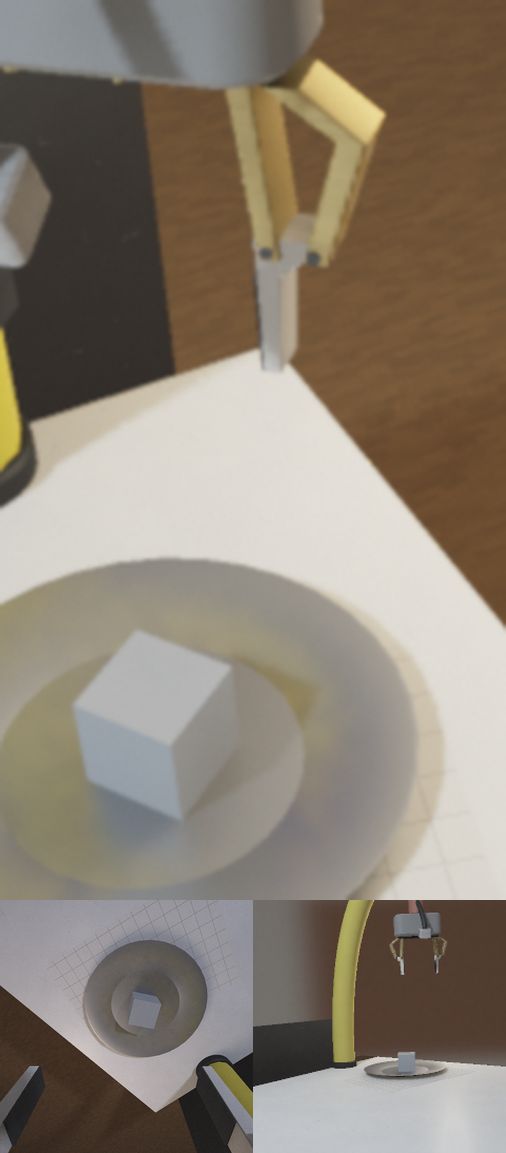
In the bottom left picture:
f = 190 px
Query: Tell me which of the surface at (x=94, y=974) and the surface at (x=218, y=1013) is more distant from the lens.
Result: The surface at (x=218, y=1013)
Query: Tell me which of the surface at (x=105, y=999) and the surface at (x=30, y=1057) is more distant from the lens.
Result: The surface at (x=30, y=1057)
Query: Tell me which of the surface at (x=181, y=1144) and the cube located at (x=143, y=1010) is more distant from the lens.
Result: The surface at (x=181, y=1144)
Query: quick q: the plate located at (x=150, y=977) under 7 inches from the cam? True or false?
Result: False
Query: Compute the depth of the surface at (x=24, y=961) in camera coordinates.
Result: Approximately 14 inches
